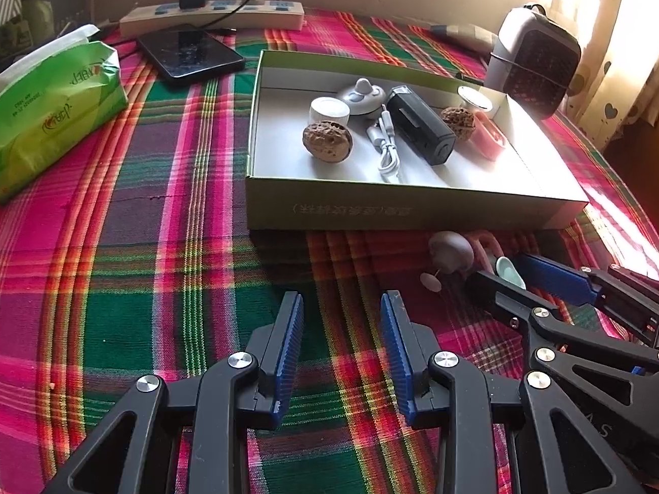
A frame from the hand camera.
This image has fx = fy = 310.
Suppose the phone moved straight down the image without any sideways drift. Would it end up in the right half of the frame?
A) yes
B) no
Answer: B
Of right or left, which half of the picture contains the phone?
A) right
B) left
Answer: B
